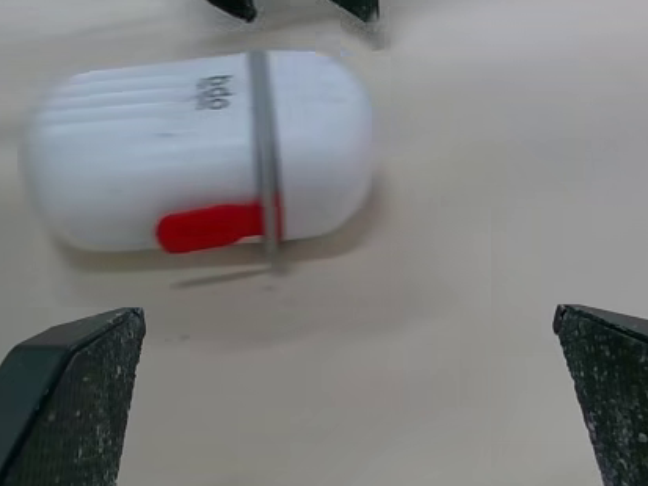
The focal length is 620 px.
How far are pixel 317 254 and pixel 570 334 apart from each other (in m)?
0.12

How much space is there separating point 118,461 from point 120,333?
0.061ft

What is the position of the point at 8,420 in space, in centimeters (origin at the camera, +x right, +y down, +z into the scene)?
(-3.3, 1.8, 6.1)

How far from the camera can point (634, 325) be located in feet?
0.28

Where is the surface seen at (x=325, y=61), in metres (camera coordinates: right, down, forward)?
(0.000, -0.063, 0.218)

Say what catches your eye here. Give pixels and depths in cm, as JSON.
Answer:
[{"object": "soap case", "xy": [200, 148], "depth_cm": 18.4}]

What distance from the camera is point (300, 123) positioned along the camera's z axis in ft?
0.63

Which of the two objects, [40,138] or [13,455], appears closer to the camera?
[13,455]

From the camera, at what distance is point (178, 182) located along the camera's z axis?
0.598 ft

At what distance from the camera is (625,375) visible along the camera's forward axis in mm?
84

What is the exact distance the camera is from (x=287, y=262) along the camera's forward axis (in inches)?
8.11

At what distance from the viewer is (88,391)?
0.244 ft

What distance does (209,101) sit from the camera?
0.653 feet

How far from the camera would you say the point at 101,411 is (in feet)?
0.26

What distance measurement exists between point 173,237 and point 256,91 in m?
0.06

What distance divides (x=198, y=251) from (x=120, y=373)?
0.12 m

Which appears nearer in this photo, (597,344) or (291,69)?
(597,344)

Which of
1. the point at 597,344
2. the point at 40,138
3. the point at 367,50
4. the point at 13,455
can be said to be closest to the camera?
the point at 13,455
